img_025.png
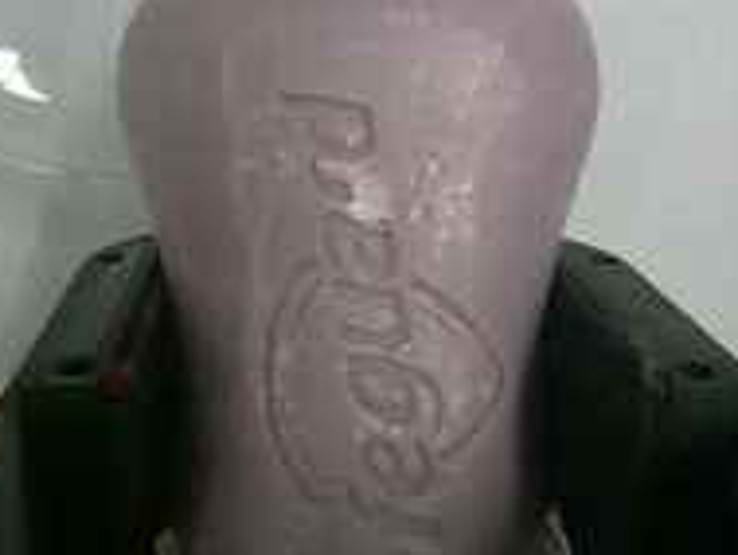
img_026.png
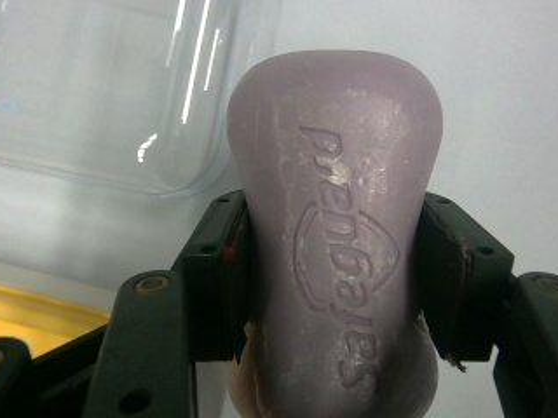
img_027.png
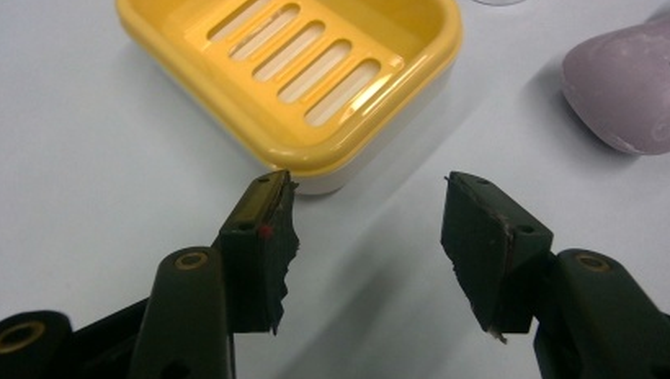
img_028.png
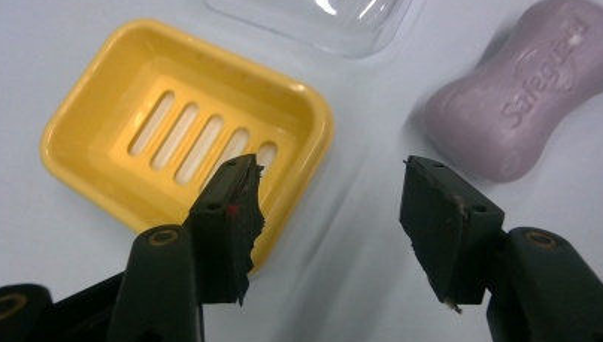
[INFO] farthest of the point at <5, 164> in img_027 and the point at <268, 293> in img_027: the point at <5, 164> in img_027
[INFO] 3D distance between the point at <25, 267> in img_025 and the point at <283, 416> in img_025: 4.0 inches
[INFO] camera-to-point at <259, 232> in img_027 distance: 2.9 inches
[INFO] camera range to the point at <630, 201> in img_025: 6.3 inches
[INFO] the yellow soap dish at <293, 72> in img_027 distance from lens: 6.3 inches
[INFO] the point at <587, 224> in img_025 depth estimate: 6.3 inches
